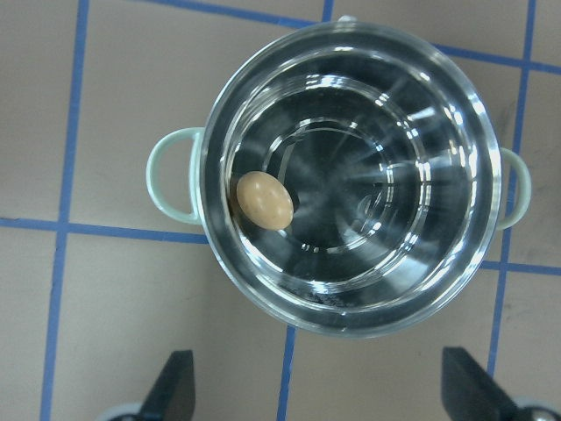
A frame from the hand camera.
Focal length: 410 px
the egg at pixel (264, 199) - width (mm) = 58
